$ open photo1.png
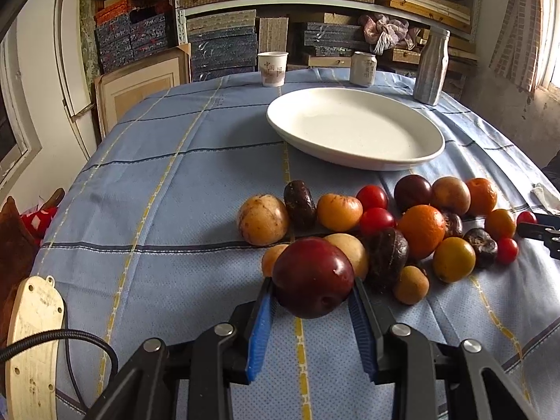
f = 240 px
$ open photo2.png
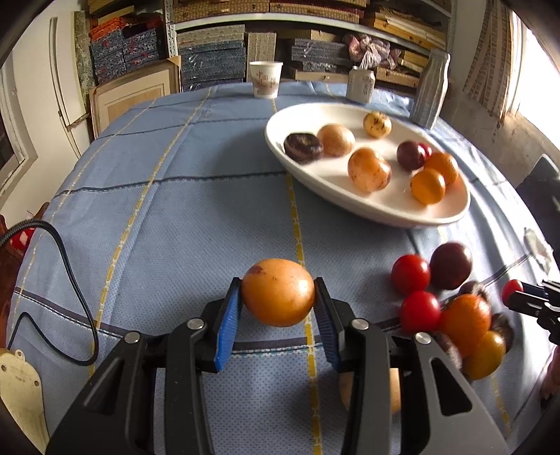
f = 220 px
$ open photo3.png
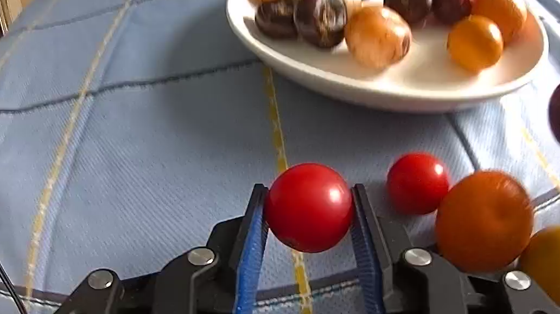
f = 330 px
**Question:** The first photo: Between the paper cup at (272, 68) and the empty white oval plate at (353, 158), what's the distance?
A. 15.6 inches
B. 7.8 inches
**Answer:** A

